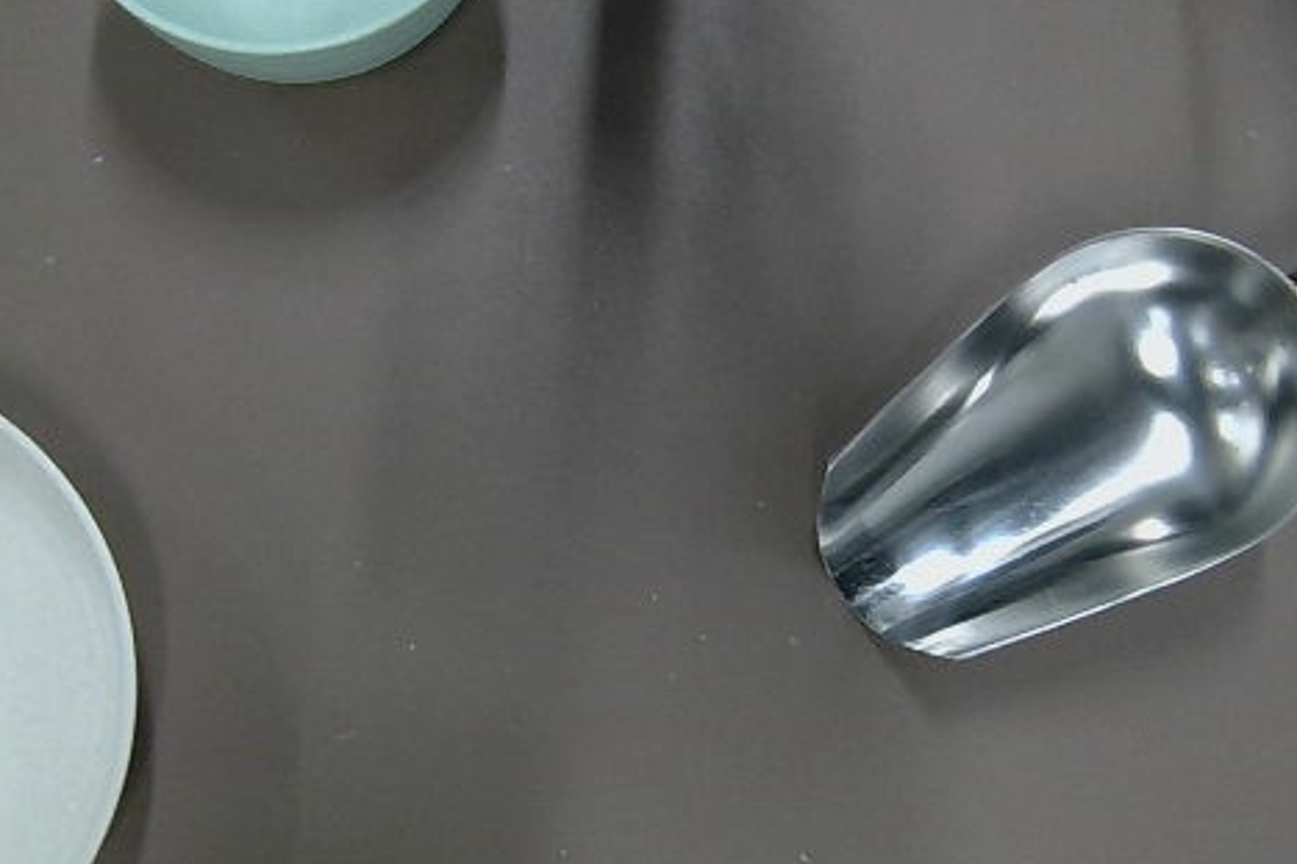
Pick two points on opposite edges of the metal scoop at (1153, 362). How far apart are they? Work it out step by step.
Physical span ≈ 9.6 cm
Endpoints: (1100, 240), (1236, 550)
Span in pixels = √((1236 - 1100)² + (550 - 240)²) = 339 px
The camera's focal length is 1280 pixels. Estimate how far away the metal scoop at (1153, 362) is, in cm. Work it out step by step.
Depth = focal length × physical span / span in pixels = 1280 × 9.6 / 339 = 36.2 cm
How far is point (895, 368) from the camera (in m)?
0.402
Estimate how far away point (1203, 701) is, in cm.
38.3
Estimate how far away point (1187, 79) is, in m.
0.420
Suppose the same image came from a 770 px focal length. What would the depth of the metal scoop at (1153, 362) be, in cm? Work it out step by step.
Depth = focal length × physical span / span in pixels = 770 × 9.6 / 339 = 21.8 cm
